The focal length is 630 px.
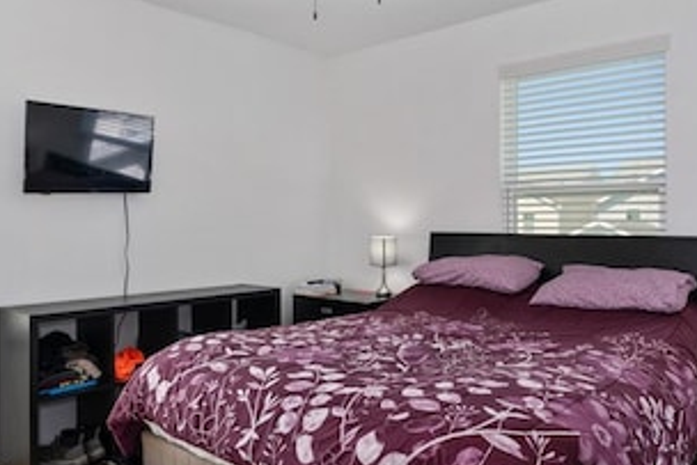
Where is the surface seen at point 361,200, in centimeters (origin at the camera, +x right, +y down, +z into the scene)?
(9, -26, 493)

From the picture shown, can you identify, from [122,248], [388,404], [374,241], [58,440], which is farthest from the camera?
[374,241]

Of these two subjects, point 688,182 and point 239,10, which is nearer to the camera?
point 688,182

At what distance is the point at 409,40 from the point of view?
4.62m

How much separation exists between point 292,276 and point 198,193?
1.08m

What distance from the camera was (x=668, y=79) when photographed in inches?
136

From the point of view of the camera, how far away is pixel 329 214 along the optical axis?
5176mm

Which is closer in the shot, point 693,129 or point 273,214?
point 693,129

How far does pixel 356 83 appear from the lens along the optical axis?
16.3 ft

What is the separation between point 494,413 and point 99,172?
9.09 feet

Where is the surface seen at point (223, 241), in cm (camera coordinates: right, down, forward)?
(-88, 6, 437)

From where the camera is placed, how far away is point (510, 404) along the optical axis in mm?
1698

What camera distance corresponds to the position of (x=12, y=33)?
3.27 metres

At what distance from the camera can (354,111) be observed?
5.00 metres

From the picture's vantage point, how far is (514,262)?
3.69 m

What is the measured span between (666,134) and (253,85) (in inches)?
107

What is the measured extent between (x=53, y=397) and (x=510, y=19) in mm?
3498

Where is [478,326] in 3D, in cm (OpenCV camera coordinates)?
(63, 46, 308)

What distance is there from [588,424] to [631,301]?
161cm

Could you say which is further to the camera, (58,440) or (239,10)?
(239,10)

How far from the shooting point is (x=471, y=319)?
10.8 ft

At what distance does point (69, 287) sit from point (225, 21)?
206 cm

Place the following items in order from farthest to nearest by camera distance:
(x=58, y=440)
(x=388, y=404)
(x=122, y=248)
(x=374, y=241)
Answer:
(x=374, y=241) → (x=122, y=248) → (x=58, y=440) → (x=388, y=404)
